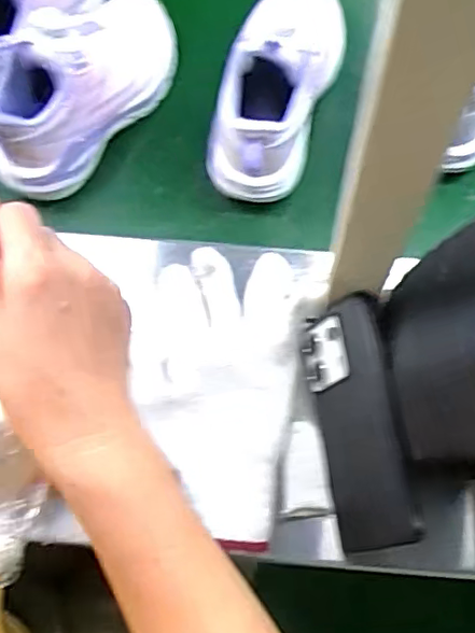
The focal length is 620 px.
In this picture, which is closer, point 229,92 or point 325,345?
point 325,345

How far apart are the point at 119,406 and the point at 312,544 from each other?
20.2 centimetres

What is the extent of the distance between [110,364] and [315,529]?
0.211 metres

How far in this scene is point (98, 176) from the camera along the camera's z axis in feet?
1.820

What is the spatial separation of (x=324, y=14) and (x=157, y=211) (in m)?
0.229

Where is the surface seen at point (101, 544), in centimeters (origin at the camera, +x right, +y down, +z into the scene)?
(-6.0, 10.1, 27.7)

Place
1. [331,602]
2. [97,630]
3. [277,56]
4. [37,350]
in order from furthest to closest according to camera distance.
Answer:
[331,602] > [97,630] > [277,56] > [37,350]

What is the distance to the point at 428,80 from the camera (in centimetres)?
38.0

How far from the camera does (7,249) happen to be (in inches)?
11.34

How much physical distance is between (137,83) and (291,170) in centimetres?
15.4

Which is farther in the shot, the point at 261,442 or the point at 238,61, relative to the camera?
the point at 238,61

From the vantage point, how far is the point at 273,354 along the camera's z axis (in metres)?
0.447

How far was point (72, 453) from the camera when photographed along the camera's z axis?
0.276 m

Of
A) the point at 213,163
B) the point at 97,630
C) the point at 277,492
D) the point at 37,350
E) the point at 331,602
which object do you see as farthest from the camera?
the point at 331,602

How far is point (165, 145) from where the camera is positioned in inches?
22.11

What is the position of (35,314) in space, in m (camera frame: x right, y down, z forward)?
(-0.087, 0.000, 0.277)

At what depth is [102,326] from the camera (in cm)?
29.6

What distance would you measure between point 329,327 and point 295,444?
0.285ft

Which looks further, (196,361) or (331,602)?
(331,602)

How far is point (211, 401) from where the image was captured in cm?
43.6

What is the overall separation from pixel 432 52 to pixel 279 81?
0.470 ft

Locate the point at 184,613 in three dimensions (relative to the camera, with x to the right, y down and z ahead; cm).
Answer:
(-2.4, 13.5, 28.2)

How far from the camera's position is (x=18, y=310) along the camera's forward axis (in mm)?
278
